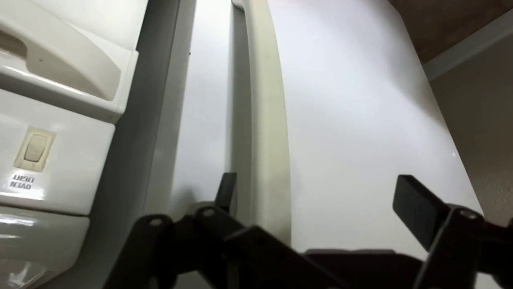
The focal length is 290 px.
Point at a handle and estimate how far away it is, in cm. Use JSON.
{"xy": [65, 58], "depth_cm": 22.3}
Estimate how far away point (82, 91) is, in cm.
24.2
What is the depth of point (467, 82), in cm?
108.6
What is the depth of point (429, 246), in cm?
12.8
